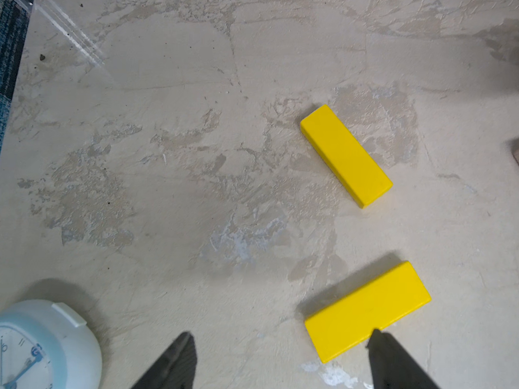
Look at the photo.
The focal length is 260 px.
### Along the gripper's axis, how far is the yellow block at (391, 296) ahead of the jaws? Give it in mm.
Ignoring sideways offset, the yellow block at (391, 296) is ahead of the fingertips along the approach axis by 80mm.

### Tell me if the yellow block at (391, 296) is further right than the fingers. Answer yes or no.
yes

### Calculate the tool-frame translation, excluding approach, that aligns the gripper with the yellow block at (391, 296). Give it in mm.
The sideways and vertical offset from the gripper's axis to the yellow block at (391, 296) is 75mm to the right and 59mm down.

